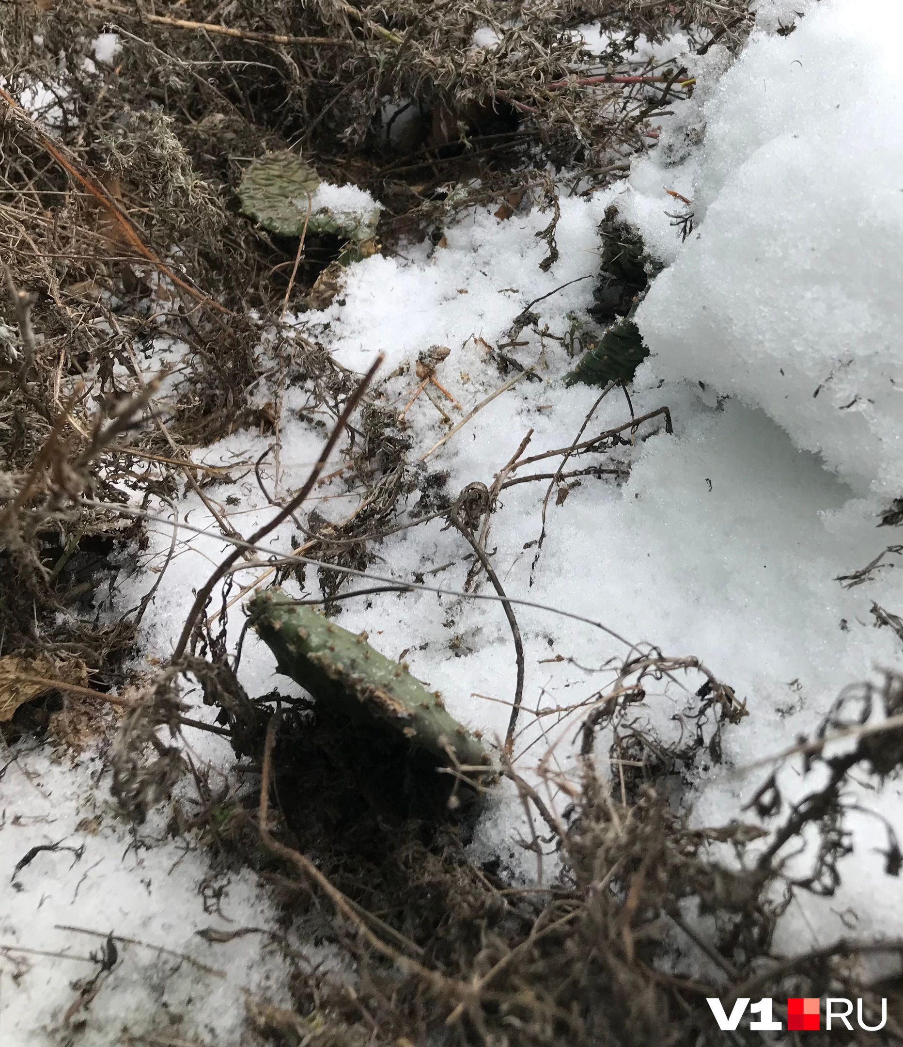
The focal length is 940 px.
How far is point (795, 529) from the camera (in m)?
0.359
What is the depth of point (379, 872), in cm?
32.7
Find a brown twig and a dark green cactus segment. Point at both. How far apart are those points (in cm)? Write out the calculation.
Brown twig: pixel (277, 517), depth ≈ 29.8 cm
Dark green cactus segment: pixel (359, 679), depth ≈ 31.1 cm
Difference across the image ≈ 5.9 cm
Depth difference = 31.1 - 29.8 = 1.3 cm
Total distance = sqrt(difference across the image^2 + depth difference^2) = sqrt(5.9^2 + 1.3^2) = 6.0 cm
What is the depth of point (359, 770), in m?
0.340
